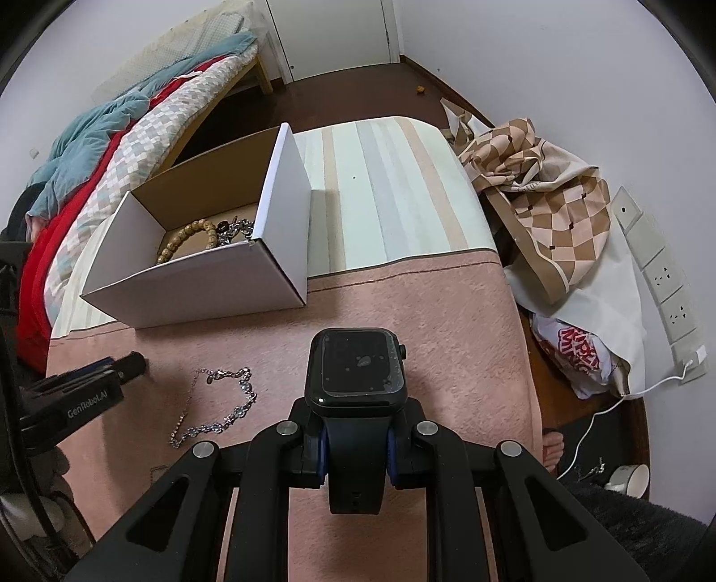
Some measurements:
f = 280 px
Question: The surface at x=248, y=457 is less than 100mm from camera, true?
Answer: Yes.

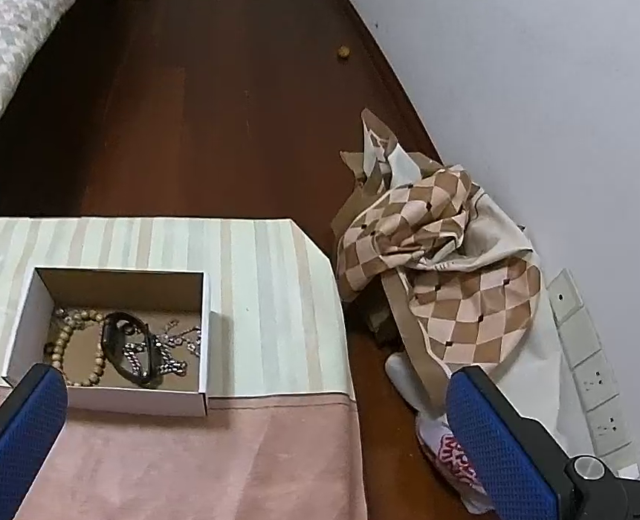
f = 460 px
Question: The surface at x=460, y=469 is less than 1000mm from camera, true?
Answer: Yes.

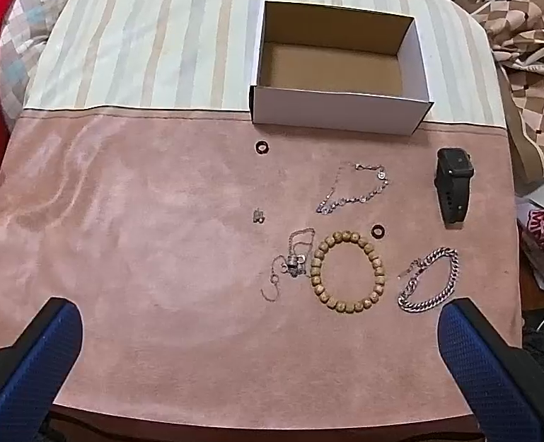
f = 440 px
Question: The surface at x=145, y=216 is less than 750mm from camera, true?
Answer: Yes.

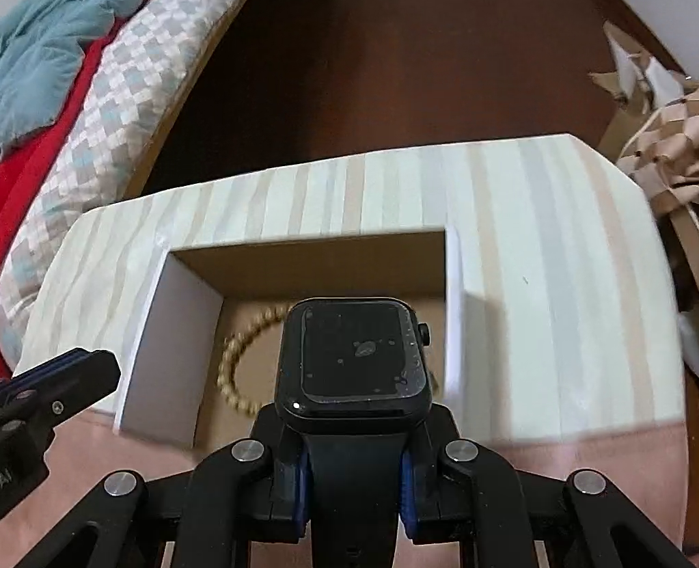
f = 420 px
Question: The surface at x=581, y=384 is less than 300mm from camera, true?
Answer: Yes.

